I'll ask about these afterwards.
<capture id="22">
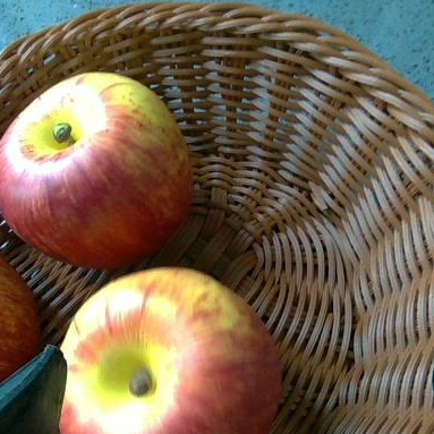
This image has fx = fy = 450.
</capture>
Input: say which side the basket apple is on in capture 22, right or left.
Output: left
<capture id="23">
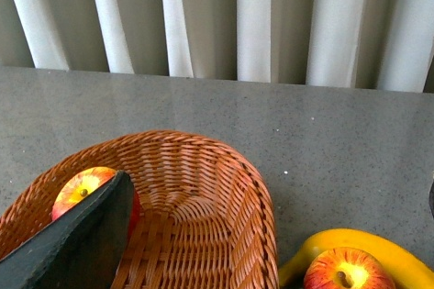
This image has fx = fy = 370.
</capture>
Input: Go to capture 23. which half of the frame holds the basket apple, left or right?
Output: right
